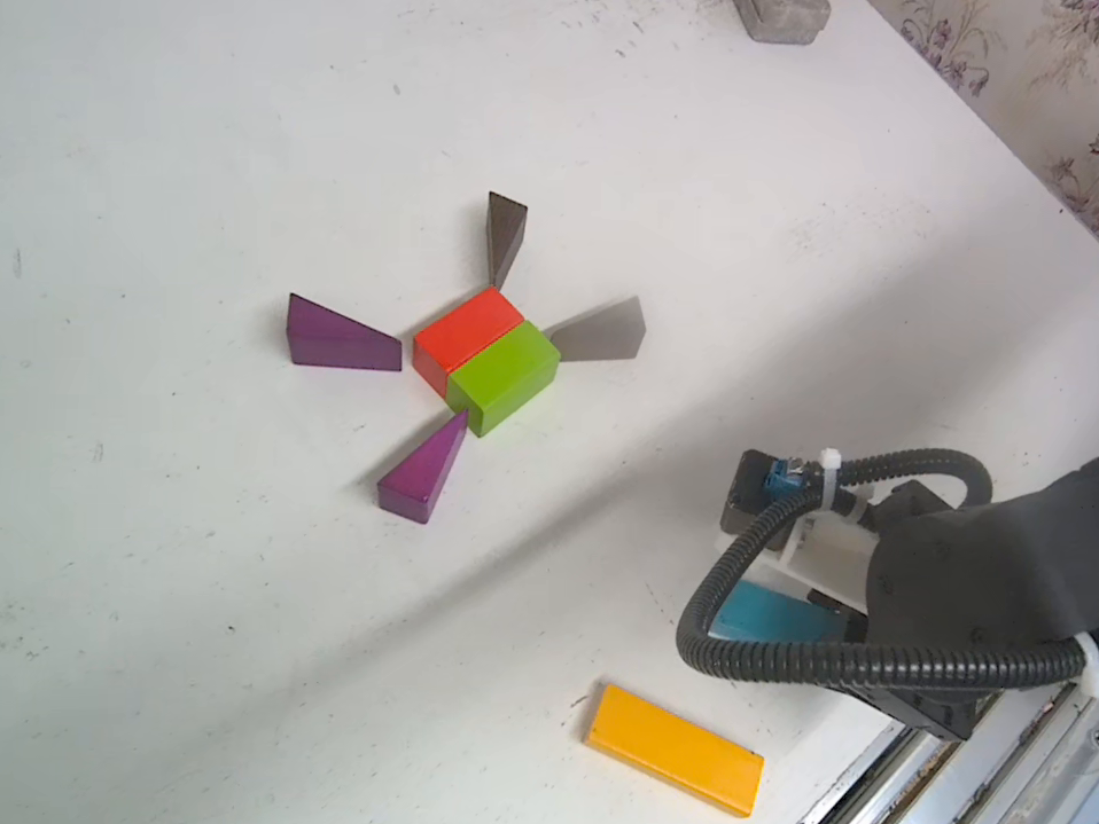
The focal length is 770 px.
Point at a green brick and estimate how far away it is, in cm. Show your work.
Location: (517, 363)
Edges: (459, 411), (547, 341)
Size in the image = sqrt((547 - 459)^2 + (411 - 341)^2) = 112 px
Actual size ≈ 6.4 cm
Depth = focal length * actual size / size in the image = 770 * 6.4 / 112 = 44.0 cm
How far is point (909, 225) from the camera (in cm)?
63.3
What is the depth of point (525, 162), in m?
0.545
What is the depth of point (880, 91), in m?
0.700
